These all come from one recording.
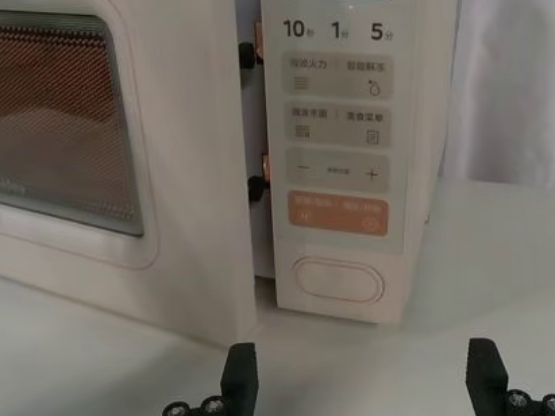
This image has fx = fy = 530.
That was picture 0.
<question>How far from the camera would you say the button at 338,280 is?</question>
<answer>It's about 32.4 centimeters away.</answer>
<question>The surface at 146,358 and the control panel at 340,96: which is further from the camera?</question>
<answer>The more distant is the surface at 146,358.</answer>
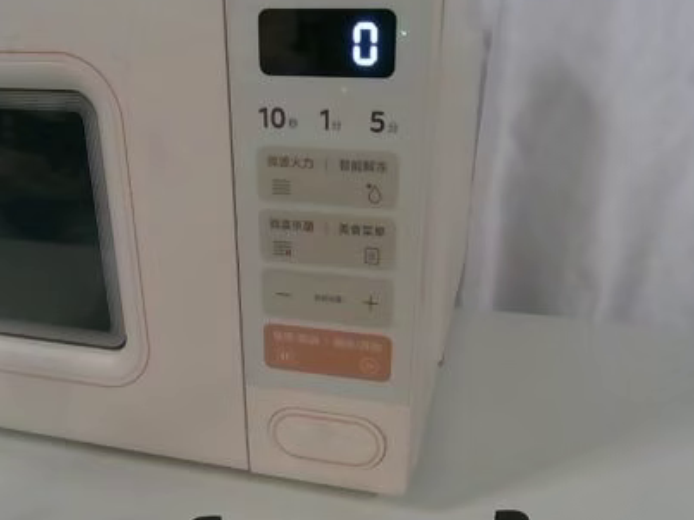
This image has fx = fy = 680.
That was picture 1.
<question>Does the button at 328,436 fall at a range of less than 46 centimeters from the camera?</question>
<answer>yes</answer>
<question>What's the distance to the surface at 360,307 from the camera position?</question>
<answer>I'd say 29.1 centimeters.</answer>
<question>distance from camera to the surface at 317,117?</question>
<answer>It's about 26.8 centimeters away.</answer>
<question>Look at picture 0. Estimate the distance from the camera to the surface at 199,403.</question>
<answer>Close to 30.3 centimeters.</answer>
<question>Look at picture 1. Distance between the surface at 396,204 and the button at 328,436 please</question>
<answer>Looks like 11.9 centimeters.</answer>
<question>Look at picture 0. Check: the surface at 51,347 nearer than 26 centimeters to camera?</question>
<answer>no</answer>
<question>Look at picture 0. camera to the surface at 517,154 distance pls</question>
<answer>It's 58.7 centimeters away.</answer>
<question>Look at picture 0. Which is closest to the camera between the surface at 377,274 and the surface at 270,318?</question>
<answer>The nearer one is the surface at 377,274.</answer>
